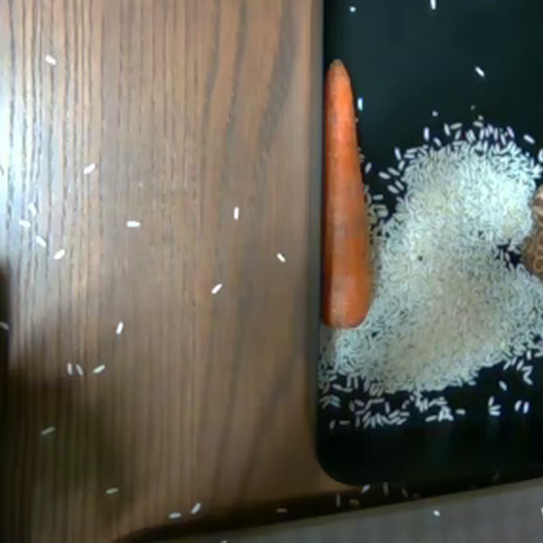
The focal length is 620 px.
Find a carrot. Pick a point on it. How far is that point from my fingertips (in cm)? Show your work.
Where the fingertips would meet: at (256, 420), depth ≈ 9.5 cm
Carrot: at (347, 244), depth ≈ 30.9 cm
Ahead = object depth − fingertip depth = 30.9 − 9.5 = 21.4 cm
Right of the fingertips ≈ 4.3 cm
Down from the fingertips ≈ -1.2 cm
Total distance = √(ahead² + right² + down²) = √(21.4² + 4.3² + (-1.2)²) = 21.9 cm
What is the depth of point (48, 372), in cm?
31.1
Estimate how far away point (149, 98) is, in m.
0.310
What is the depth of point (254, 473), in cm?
33.8
